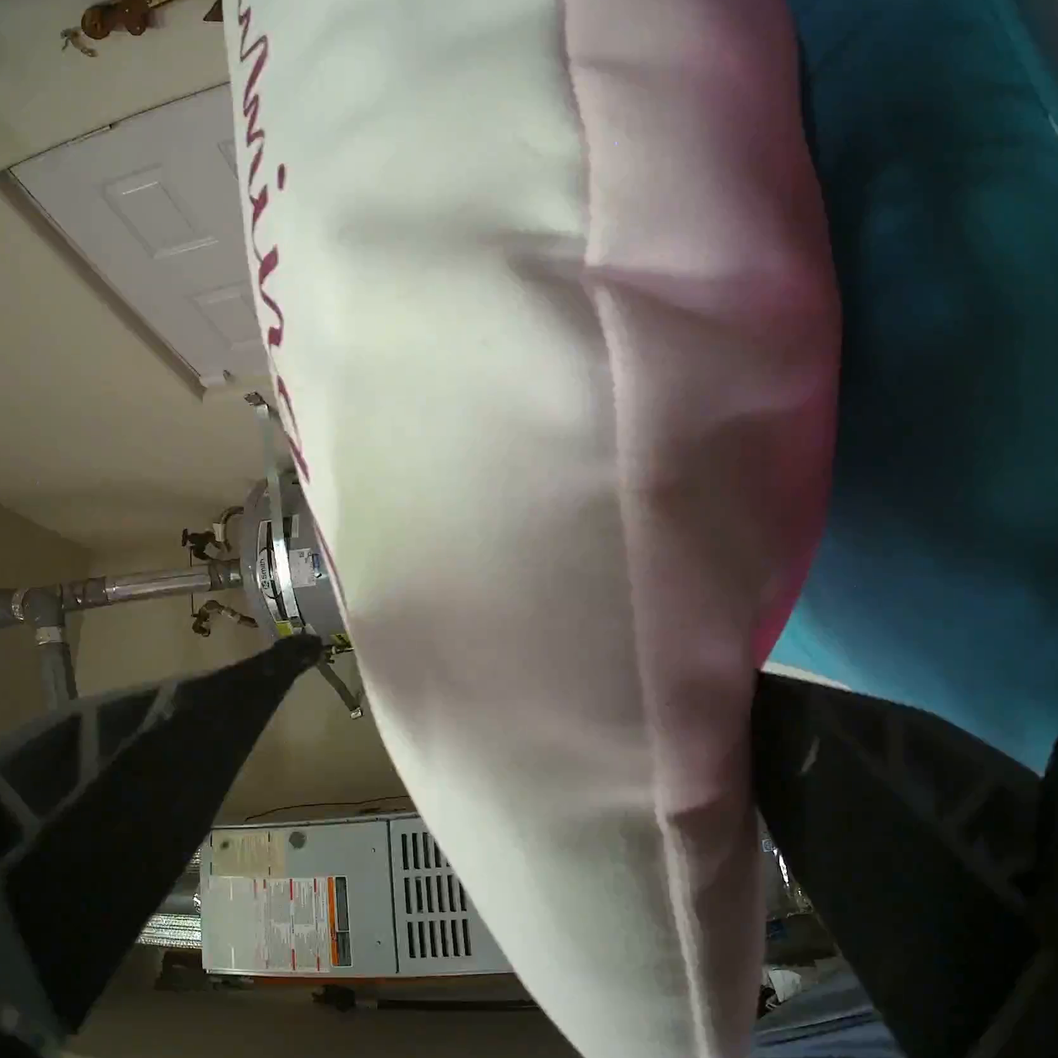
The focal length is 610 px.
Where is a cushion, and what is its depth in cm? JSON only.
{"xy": [533, 216], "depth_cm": 8.3}
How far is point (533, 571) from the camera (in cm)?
8.4
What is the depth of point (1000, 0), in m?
0.097
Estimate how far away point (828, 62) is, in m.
0.122
